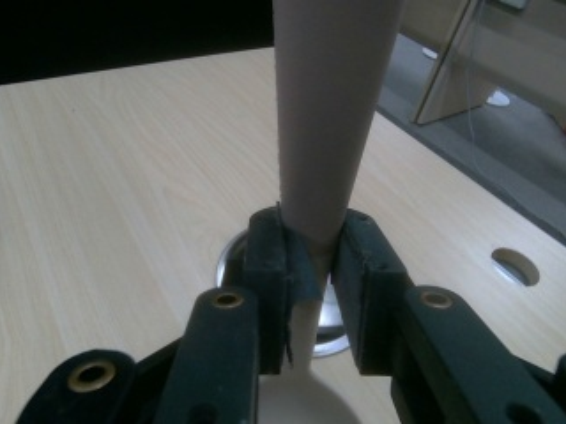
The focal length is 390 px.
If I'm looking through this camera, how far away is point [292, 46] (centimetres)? It's 6.0 centimetres away.
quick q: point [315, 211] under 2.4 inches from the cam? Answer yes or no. no
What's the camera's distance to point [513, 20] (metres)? It's roughly 1.545 metres from the lens.
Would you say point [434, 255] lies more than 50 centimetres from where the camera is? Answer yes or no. no
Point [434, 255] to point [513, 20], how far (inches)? Around 62.5 inches, point to point.
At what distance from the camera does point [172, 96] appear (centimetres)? Estimated at 54.6 centimetres.
